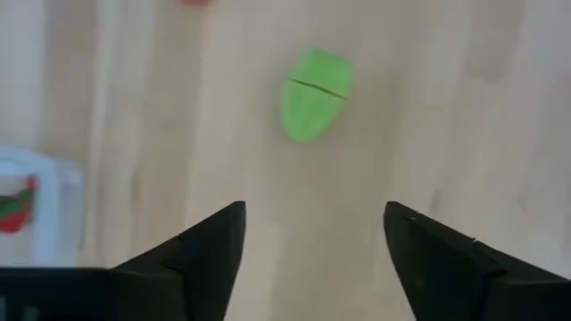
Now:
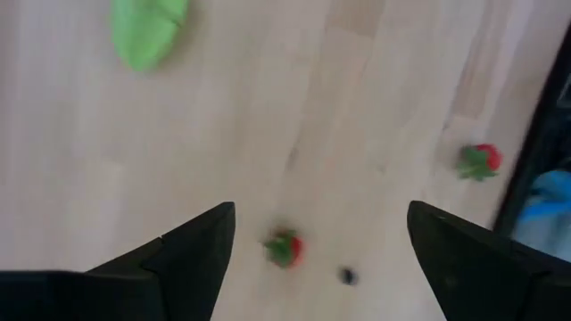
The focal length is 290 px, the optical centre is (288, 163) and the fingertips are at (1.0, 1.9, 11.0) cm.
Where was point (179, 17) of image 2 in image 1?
[342, 95]
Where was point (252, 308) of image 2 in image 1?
out of view
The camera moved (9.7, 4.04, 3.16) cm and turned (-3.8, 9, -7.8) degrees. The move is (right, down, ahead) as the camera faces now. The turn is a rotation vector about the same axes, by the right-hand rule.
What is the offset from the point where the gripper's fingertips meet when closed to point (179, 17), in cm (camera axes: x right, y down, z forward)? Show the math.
Match in image 1: (342, 95)
Lens distortion: small
Without the rotation = (342, 95) rotated by (3.8, -9, 7.8) degrees = (306, 81)
Disparity in x = 306 - 179 = 127 px
Pixels from centre = 306 - 288 = 18 px
Depth = (focal length * move right - pixels from centre * move ahead) / disparity = (290 * 9.7 - 18 * 3.16) / 127 = (2813 - 56.88) / 127 = 2756.12 / 127 = 21.7 cm
Right of the camera ≈ -8.2 cm
Down from the camera ≈ -11.1 cm
From the fingertips = (right, down, depth) - fingertips = (-8.2, -11.1, 21.7) - (1.0, 1.9, 11.0) = (-9.2, -13.0, 10.7) cm
Between the fingers? no
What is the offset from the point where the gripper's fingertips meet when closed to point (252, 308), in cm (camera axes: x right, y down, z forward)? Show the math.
Match in image 1: out of view, so can't triangulate
Depth by eye ≈ 28.8 cm
Right of the camera = (x - centre x) * depth / focal length = (252 - 288) * 28.8 / 290 = -3.6 cm
Down from the camera = (y - centre y) * depth / focal length = (308 - 163) * 28.8 / 290 = 14.4 cm
From the fingertips = (right, down, depth) - fingertips = (-3.6, 14.4, 28.8) - (1.0, 1.9, 11.0) = (-4.6, 12.5, 17.8) cm
Between the fingers? no
